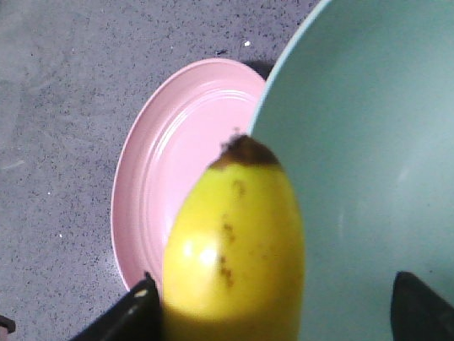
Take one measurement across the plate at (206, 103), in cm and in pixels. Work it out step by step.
Physical size ≈ 19.0 cm
Edges: (116, 259), (227, 59)
Size in the image = sqrt((227 - 116)^2 + (259 - 59)^2) = 229 px
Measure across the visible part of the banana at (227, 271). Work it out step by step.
Physical size ≈ 3.4 cm
Edges: (164, 265), (303, 279)
Size in the image = sqrt((303 - 164)^2 + (279 - 265)^2) = 140 px
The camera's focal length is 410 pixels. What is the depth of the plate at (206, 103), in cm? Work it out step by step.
Depth = focal length * physical size / size in the image = 410 * 19.0 / 229 = 34.0 cm
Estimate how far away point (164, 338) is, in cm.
10.1
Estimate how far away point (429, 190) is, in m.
0.207
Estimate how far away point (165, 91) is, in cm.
34.9
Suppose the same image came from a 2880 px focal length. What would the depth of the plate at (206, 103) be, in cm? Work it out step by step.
Depth = focal length * physical size / size in the image = 2880 * 19.0 / 229 = 239.0 cm
